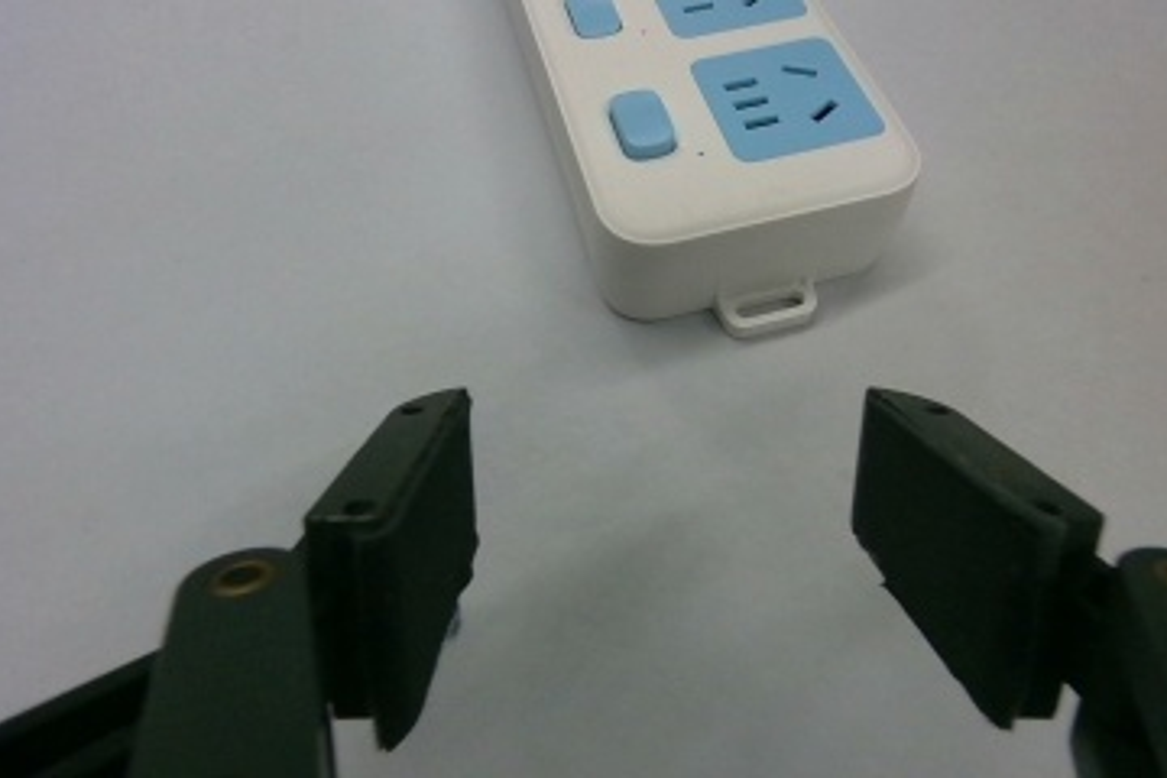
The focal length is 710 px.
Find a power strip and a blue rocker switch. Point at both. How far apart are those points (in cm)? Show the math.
Power strip: pixel (740, 157), depth ≈ 14.7 cm
Blue rocker switch: pixel (640, 121), depth ≈ 15.0 cm
Offset in the image plane ≈ 2.3 cm
Depth offset = 15.0 - 14.7 = 0.3 cm
Distance = √(offset in the image plane² + depth offset²) = √(2.3² + 0.3²) = 2.3 cm
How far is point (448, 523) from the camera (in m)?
0.085
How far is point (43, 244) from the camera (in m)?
0.178
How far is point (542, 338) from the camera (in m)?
0.161
